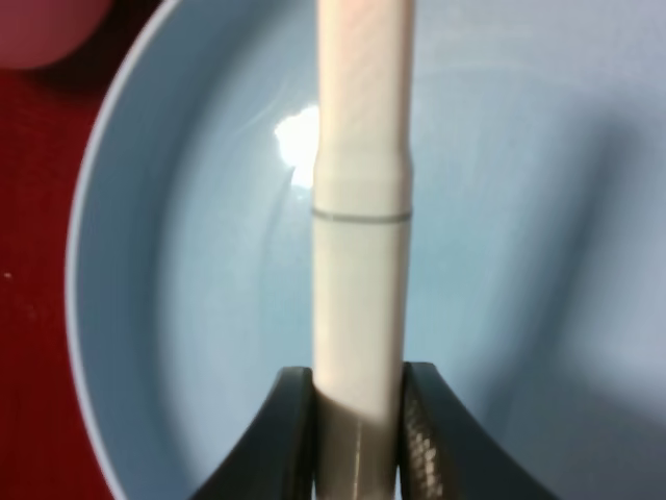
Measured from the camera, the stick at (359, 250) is 0.095 meters away.
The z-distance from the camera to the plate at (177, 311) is 0.194 meters.
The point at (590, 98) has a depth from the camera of 0.155 meters.
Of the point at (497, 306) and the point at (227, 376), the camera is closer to the point at (497, 306).
